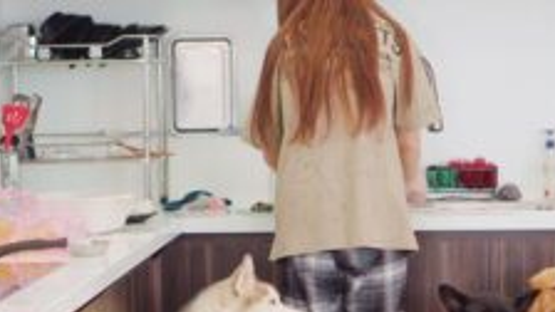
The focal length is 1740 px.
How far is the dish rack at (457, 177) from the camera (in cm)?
517.6
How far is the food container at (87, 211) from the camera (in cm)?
442.2
